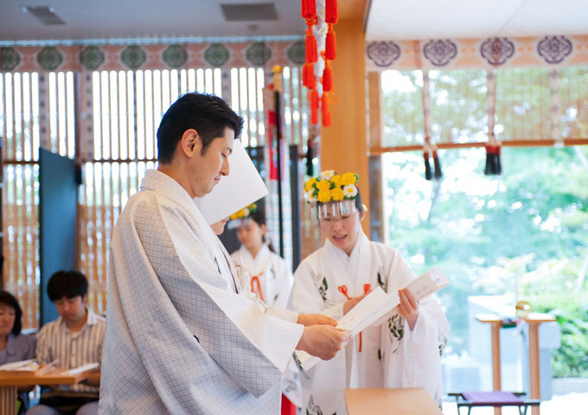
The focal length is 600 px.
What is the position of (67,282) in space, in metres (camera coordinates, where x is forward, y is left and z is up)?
(3.65, 1.38, -0.45)

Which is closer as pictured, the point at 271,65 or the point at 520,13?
the point at 520,13

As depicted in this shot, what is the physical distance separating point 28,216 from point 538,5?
5343 millimetres

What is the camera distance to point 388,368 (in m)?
2.78

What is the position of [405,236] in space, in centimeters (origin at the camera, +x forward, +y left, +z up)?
(855, -158, -41)

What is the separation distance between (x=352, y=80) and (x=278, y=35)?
1643 millimetres

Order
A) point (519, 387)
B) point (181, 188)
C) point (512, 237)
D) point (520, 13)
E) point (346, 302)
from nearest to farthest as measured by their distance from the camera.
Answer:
point (181, 188), point (346, 302), point (520, 13), point (519, 387), point (512, 237)

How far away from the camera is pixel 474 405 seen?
130 inches

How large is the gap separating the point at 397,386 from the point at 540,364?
10.3 feet

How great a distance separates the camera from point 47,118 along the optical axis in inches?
259

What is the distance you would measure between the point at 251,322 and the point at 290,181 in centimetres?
443

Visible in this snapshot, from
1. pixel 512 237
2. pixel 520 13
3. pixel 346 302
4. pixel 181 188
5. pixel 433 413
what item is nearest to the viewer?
pixel 181 188

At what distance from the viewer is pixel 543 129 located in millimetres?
5691

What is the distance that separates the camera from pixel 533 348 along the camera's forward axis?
4559 mm

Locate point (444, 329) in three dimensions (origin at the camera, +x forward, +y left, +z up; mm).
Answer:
(2803, -704, -571)

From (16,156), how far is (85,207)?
92 centimetres

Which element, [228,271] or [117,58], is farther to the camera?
[117,58]

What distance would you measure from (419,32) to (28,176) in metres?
4.32

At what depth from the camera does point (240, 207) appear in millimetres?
2312

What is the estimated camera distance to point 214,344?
1.54 metres

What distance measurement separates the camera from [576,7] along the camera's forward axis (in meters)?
4.68

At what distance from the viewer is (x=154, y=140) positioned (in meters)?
6.66

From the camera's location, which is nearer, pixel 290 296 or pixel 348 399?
pixel 348 399
